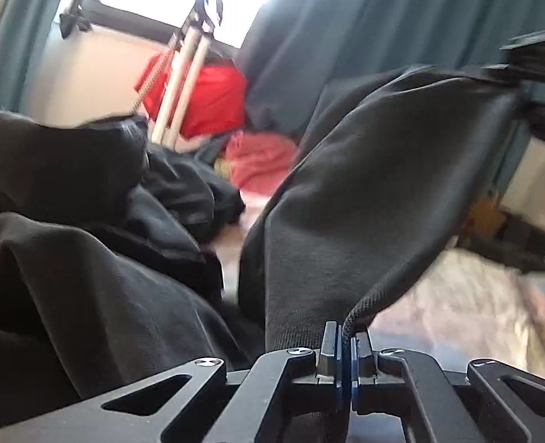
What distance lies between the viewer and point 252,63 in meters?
1.588

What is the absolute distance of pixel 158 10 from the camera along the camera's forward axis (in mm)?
1617

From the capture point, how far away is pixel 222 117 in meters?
1.476

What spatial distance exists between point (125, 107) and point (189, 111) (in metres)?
0.466

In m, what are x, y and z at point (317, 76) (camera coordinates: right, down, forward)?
(0.169, -0.583, 1.635)

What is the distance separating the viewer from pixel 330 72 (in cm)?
164.6

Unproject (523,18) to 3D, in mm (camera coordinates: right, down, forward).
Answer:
(1206, -1040, 1669)

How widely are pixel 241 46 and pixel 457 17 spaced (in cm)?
99.2

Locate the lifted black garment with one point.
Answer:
[375, 177]

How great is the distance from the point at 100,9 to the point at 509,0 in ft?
6.330

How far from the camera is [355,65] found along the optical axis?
1.678m

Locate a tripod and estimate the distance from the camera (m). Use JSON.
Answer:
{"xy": [190, 65], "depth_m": 1.299}

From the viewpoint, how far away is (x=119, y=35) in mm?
1607

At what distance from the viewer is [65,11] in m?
1.483

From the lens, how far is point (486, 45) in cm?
171.7

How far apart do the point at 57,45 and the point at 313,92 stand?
1.140 meters

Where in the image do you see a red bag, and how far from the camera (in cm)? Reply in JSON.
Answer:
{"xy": [212, 100], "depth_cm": 141.1}
